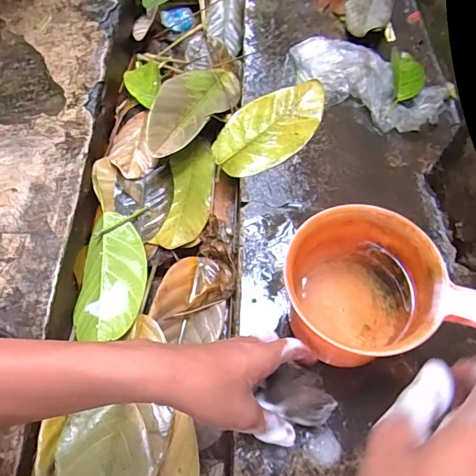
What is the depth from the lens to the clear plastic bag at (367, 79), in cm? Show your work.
Opposite edges: (289, 49), (438, 120)
Actual size across the view ≈ 24.8 cm
Size in the image = √((438 − 289)² + (120 − 49)²) = 165 px
Focal length ≈ 410 px
Distance from the camera = focal length × actual size ÷ size in the image = 410 × 24.8 ÷ 165 = 61.6 cm
